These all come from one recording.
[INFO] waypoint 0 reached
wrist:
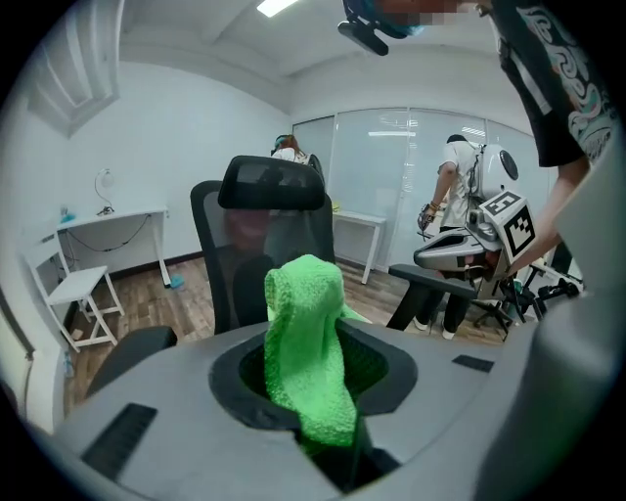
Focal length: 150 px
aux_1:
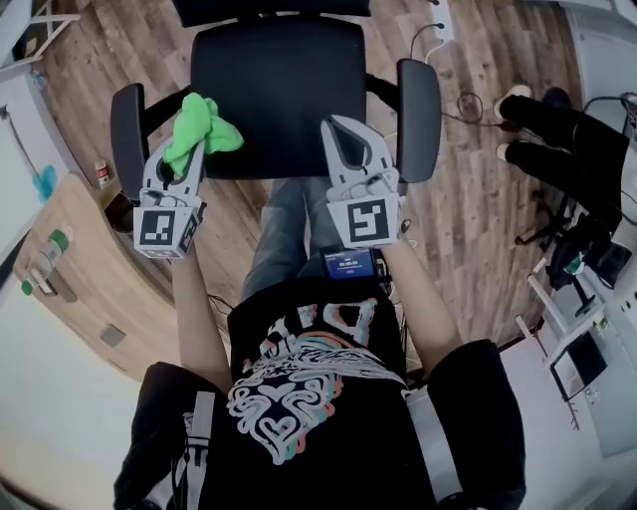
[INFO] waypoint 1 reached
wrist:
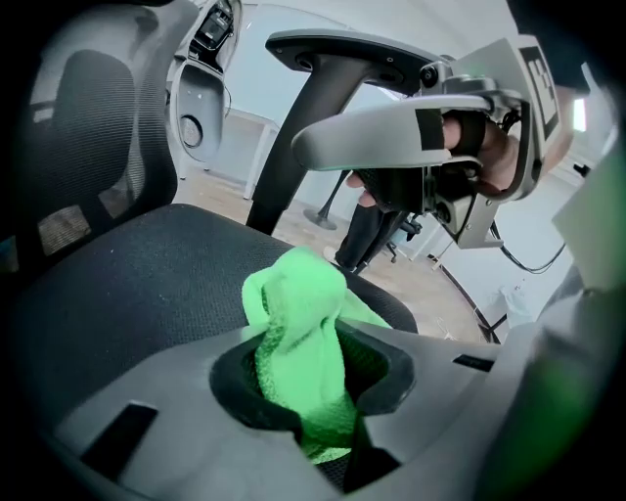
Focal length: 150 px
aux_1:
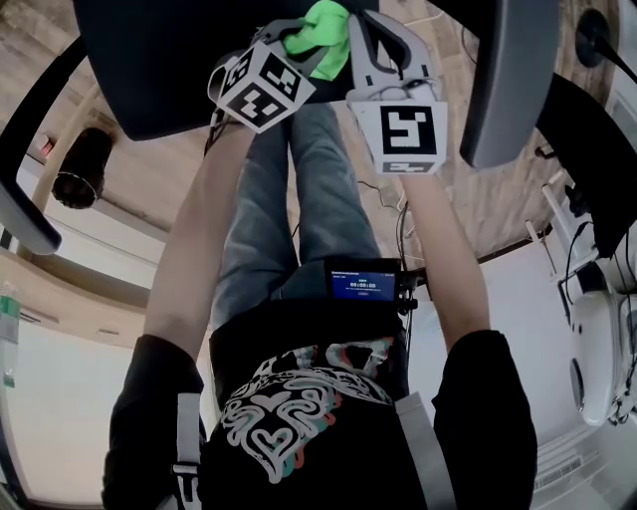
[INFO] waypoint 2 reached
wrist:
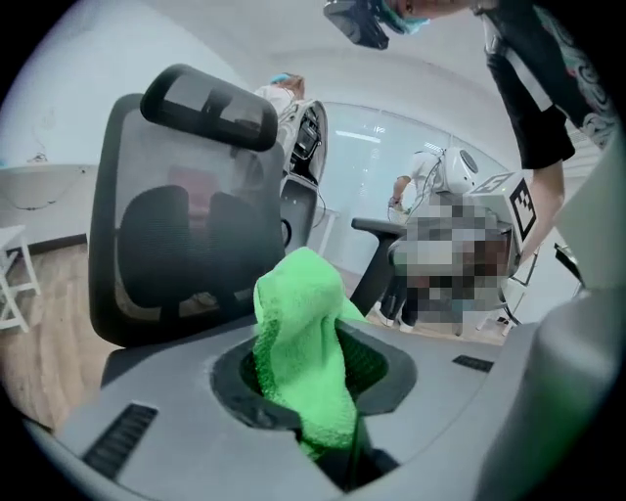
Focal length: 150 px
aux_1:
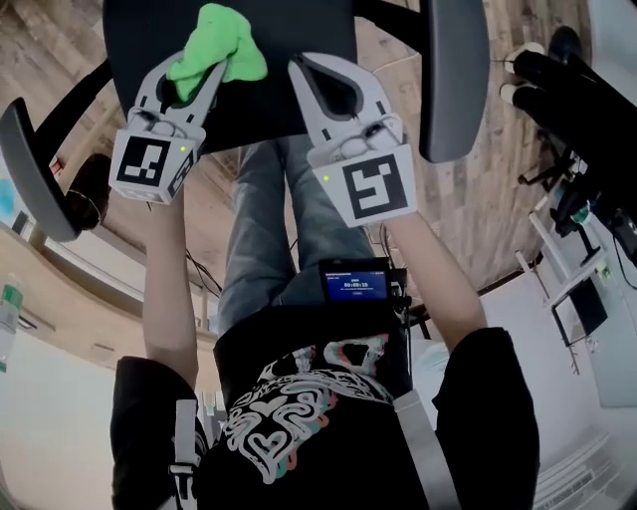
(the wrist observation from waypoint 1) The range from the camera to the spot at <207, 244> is 0.16m.
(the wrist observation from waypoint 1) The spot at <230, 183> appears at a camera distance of 1.67m.
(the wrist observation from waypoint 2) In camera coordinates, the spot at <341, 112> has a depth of 1.82m.
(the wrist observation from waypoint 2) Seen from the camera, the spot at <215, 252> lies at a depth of 0.31m.
